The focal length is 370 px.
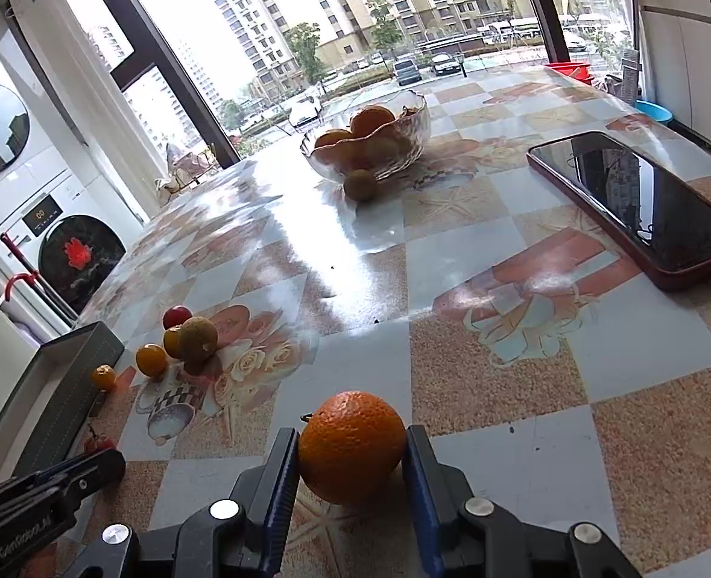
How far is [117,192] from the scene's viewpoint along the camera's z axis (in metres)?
1.737

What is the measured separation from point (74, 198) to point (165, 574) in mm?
1776

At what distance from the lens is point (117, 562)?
0.045 metres

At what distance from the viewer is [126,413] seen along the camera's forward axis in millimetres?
214

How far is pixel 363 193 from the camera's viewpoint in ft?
0.933

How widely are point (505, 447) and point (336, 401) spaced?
0.059 m

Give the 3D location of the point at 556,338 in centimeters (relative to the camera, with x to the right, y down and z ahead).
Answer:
(8.0, 1.7, 13.2)

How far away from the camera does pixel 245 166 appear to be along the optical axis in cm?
61.1

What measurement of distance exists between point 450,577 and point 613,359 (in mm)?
103

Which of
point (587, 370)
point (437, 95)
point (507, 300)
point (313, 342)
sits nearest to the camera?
point (587, 370)

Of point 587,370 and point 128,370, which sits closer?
point 587,370

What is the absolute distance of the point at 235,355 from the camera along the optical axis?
209mm

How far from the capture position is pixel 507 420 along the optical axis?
0.116 m

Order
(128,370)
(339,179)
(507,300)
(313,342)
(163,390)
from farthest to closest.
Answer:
1. (339,179)
2. (128,370)
3. (163,390)
4. (313,342)
5. (507,300)

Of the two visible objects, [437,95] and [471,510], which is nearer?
[471,510]

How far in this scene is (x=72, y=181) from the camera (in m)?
1.269

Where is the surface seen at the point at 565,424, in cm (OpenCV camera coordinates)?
(7.2, 4.3, 10.5)

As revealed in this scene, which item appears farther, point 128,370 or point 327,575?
point 128,370

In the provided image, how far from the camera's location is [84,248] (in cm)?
126.8

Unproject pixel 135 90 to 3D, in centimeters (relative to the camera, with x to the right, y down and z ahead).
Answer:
(-111.3, -108.6, 148.3)

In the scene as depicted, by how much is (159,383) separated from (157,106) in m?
1.919

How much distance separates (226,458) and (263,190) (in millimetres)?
358

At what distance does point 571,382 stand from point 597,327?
2.9cm
